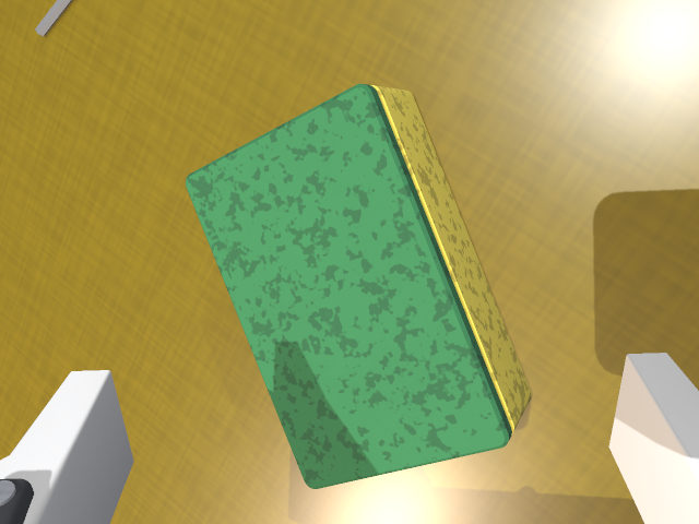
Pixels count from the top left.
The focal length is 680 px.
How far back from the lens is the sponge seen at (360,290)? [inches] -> Around 7.6 in.
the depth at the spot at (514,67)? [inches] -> Around 7.9 in.
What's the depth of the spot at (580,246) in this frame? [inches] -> Around 7.9 in.
